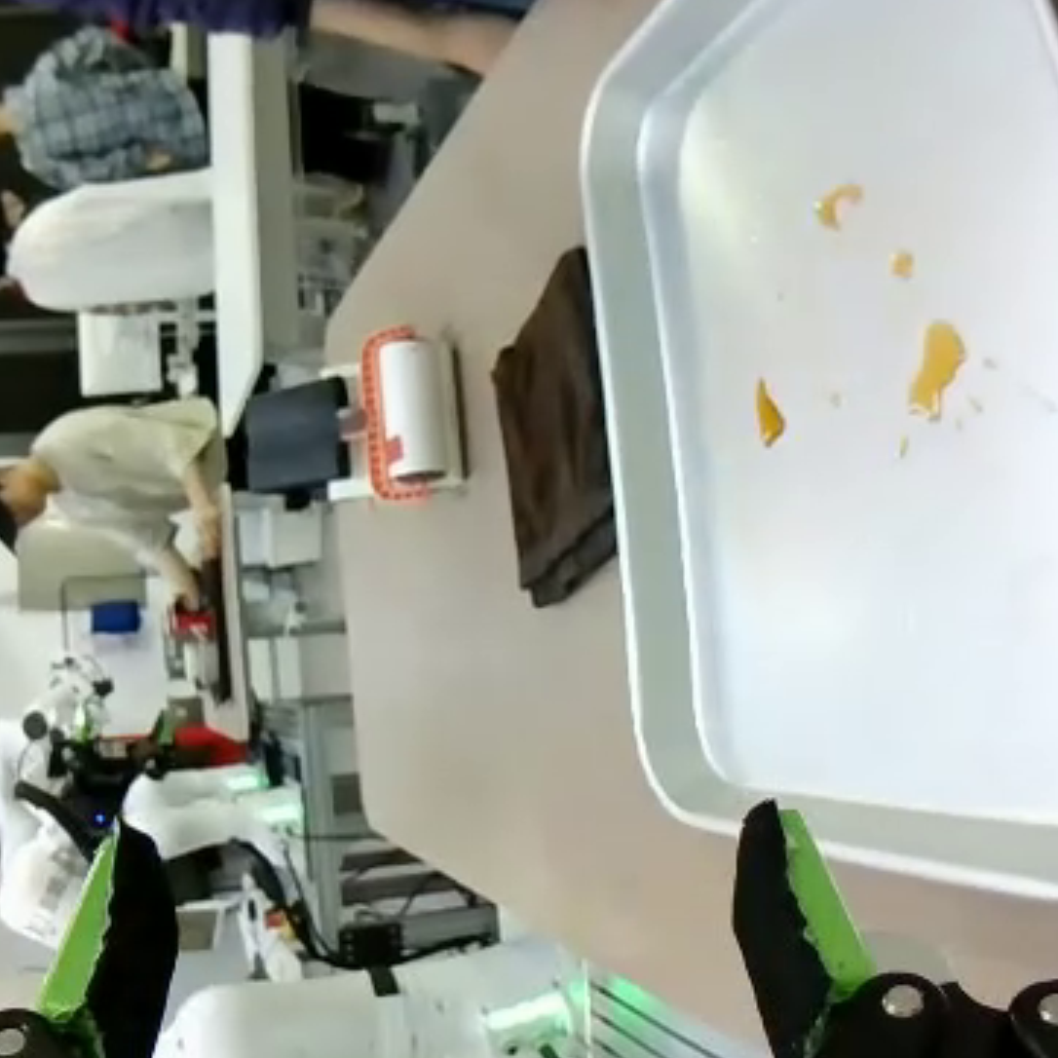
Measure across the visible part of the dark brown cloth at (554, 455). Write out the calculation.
Real span ≈ 17.6 cm
Endpoints: (538, 303), (569, 591)
Apparent span = √((569 - 538)² + (591 - 303)²) = 290 px
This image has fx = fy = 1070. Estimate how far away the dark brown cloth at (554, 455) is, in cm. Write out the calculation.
Depth = focal length · real span / apparent span = 1070 · 17.6 / 290 = 64.9 cm
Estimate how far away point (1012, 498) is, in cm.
29.3
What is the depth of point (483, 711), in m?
0.799
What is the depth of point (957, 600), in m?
0.318
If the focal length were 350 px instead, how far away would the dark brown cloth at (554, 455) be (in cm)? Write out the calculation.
Depth = focal length · real span / apparent span = 350 · 17.6 / 290 = 21.2 cm
